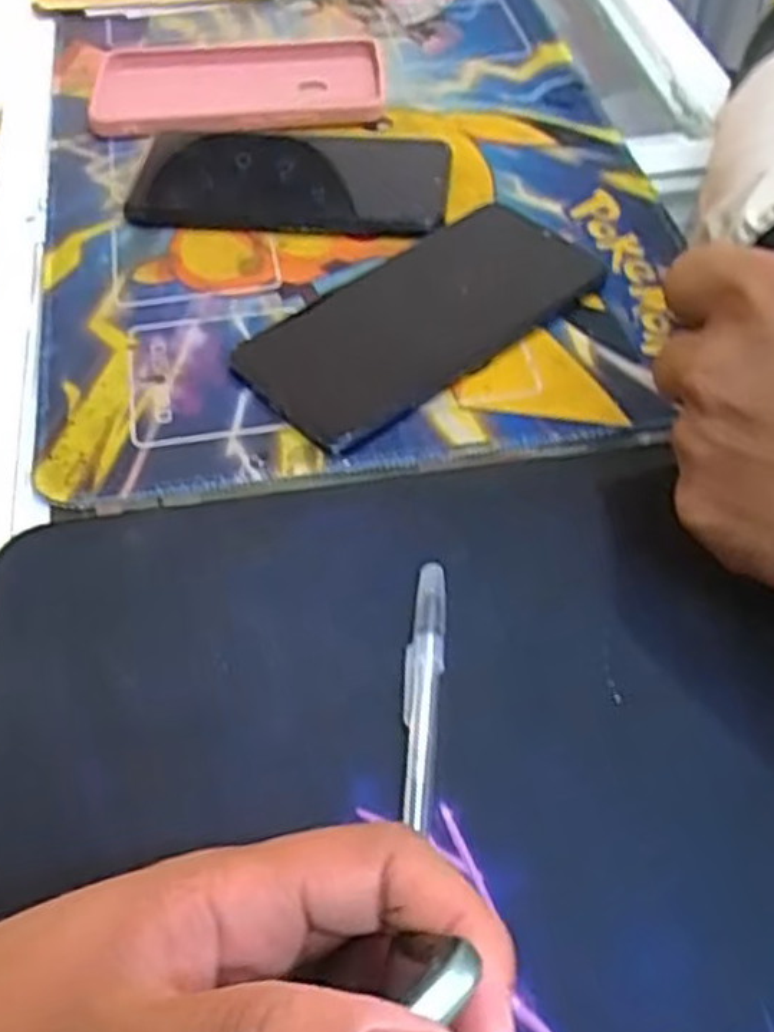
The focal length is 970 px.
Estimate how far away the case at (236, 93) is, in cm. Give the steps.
Edges: (90, 95), (384, 80)
True size across the line of sight ≈ 16.6 cm
Apparent size = √((384 - 90)² + (95 - 80)²) = 294 px
Depth = focal length × true size / apparent size = 970 × 16.6 / 294 = 54.8 cm
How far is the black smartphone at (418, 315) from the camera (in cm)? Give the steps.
Edges: (273, 411), (567, 240)
True size across the line of sight ≈ 14.9 cm
Apparent size = √((567 - 273)² + (411 - 240)²) = 340 px
Depth = focal length × true size / apparent size = 970 × 14.9 / 340 = 42.5 cm
